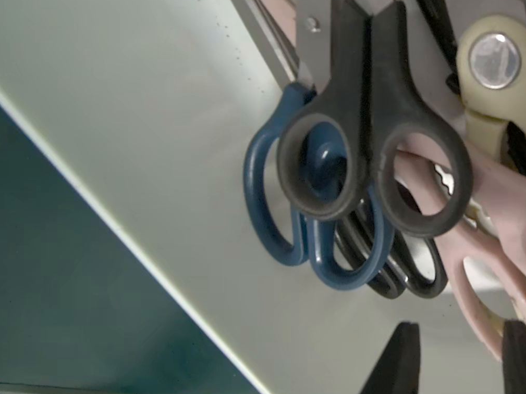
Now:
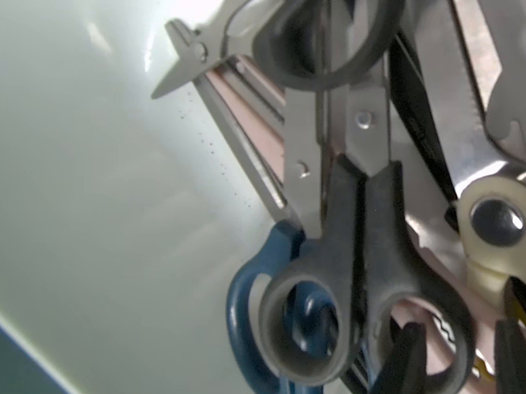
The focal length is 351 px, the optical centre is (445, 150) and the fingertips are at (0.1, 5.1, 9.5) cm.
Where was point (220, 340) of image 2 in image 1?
[237, 209]
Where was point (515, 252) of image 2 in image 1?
[512, 93]
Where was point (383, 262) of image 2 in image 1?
[387, 95]
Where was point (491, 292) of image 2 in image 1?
[488, 144]
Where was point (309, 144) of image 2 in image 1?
[319, 0]
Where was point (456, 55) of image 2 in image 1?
out of view
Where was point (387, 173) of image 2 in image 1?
[392, 9]
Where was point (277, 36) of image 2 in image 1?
out of view
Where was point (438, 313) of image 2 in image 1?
[438, 153]
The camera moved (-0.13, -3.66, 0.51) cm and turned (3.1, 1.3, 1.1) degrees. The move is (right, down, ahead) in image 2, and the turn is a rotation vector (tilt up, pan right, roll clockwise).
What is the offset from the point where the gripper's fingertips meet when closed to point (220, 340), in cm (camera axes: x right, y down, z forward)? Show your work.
Same point in image 1: (237, 209)
Lens distortion: small
Corrected for the turn = (237, 209) rotated by (-3.1, -1.3, -1.1) degrees = (225, 234)
Shift in y = 234 - 340 = -106 px
Pixels from centre = 234 - 150 = 84 px
Depth = (focal length * move down - pixels from centre * move ahead) / shift = (351 * (-3.66) - 84 * 0.51) / (-106) = (-1284.66 - 42.84) / (-106) = -1327.5 / (-106) = 12.5 cm
Right of the camera ≈ -8.1 cm
Down from the camera ≈ 6.3 cm
Offset = (right, down, depth) - fingertips = (-8.1, 6.3, 12.5) - (0.1, 5.1, 9.5) = (-8.2, 1.2, 3.0) cm
Between the fingers? no
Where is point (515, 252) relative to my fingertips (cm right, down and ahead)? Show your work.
Same point in image 1: (512, 93)
Lens distortion: small
Corrected for the turn = (512, 93) rotated by (-3.1, -1.3, -1.1) degrees = (502, 111)
Shift in y = 111 - 252 = -141 px
Pixels from centre = 111 - 150 = -39 px
Depth = (focal length * move down - pixels from centre * move ahead) / shift = (351 * (-3.66) - (-39) * 0.51) / (-141) = (-1284.66 - (-19.89)) / (-141) = -1264.77 / (-141) = 9.0 cm
Right of the camera ≈ 1.8 cm
Down from the camera ≈ 2.4 cm
Offset = (right, down, depth) - fingertips = (1.8, 2.4, 9.0) - (0.1, 5.1, 9.5) = (1.7, -2.7, -0.5) cm
Between the fingers? no
